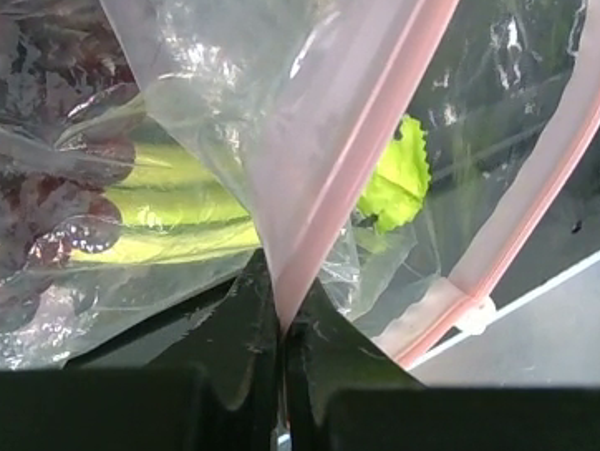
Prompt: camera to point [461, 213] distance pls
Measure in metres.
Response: 0.399 m

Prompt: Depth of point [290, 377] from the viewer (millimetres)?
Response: 82 mm

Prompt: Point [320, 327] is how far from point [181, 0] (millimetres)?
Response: 163 mm

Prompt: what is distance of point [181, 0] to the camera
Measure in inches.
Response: 8.9 in

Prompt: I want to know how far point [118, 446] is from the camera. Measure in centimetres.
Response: 3.3 cm

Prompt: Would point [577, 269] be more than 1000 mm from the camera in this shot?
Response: no

